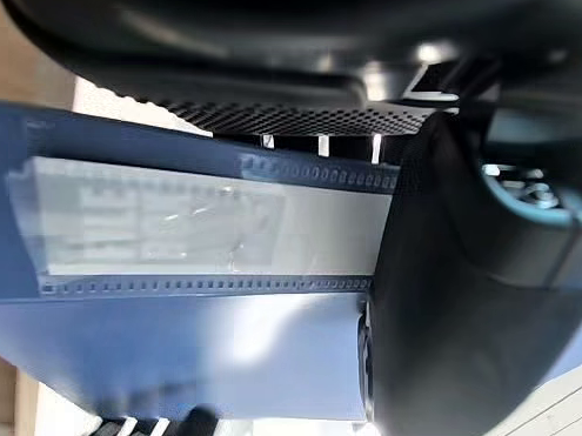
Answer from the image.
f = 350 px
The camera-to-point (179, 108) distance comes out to 2.7in.
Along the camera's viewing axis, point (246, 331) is 4.4in out.
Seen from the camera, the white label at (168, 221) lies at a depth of 3.1in.
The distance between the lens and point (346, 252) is 3.4in.
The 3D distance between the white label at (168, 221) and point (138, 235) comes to 0.3in.
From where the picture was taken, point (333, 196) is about 3.0in away.
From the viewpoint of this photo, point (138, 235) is 3.1in away.
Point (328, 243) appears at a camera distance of 3.3in.
